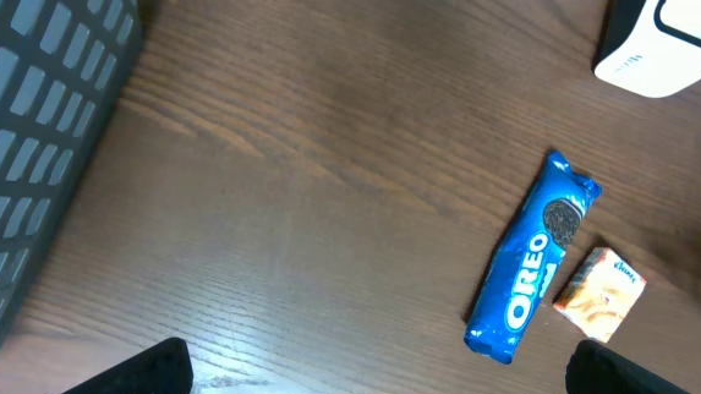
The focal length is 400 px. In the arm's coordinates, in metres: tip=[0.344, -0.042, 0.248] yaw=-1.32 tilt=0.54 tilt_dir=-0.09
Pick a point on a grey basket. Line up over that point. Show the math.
Grey basket: at (60, 43)
Spot straight below the gripper: (317, 272)
Gap right in the picture ≈ -0.150 m
Gap up in the picture ≈ 0.135 m
Picture right, in the arm's axes = (cos(yaw), sin(yaw)) = (cos(-1.32), sin(-1.32)) = (0.248, -0.969)
Picture up, in the arm's axes = (-sin(yaw), cos(yaw)) = (0.969, 0.248)
Move = gap right * picture right + gap up * picture up = -0.150 * (0.248, -0.969) + 0.135 * (0.969, 0.248) = (0.094, 0.179) m
New position = tip + move = (0.344, -0.042) + (0.094, 0.179) = (0.438, 0.137) m
Distance to move = sqrt(0.094^2 + 0.179^2) = 0.202 m
Already lined up (within 0.02 m)? 0.202 >= 0.02, so no
